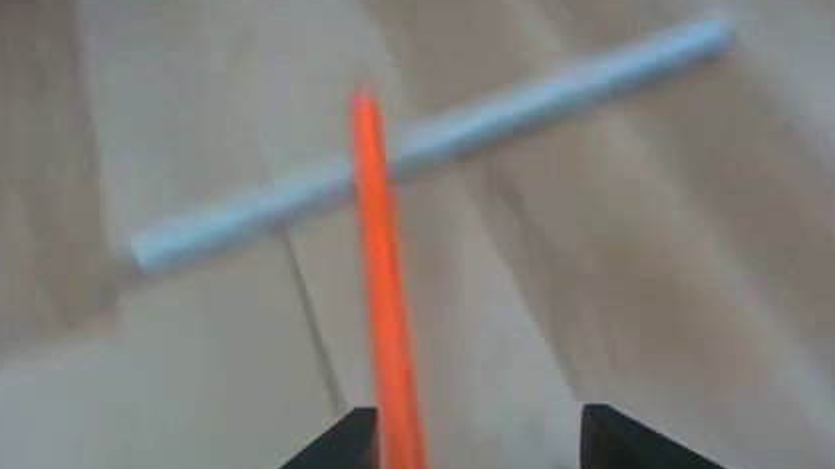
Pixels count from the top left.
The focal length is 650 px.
### Suppose the picture is drawn on a screen starting at its top row. Which shows up first, the orange pencil at x=388, y=356 or the white pen at x=418, y=146?
the white pen

### A scanner reads this picture one horizontal line at a time, beginning with the bottom line. Which of the white pen at x=418, y=146 or the orange pencil at x=388, y=356 does it reach first?
the orange pencil

